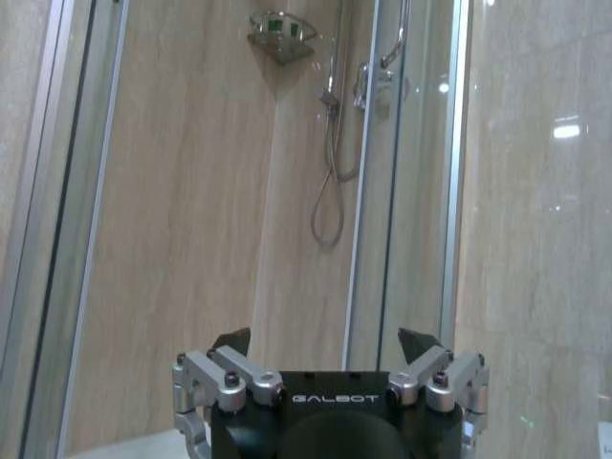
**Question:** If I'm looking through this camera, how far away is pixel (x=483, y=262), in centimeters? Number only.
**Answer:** 85.5

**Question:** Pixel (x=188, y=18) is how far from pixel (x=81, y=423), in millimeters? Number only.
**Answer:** 1124

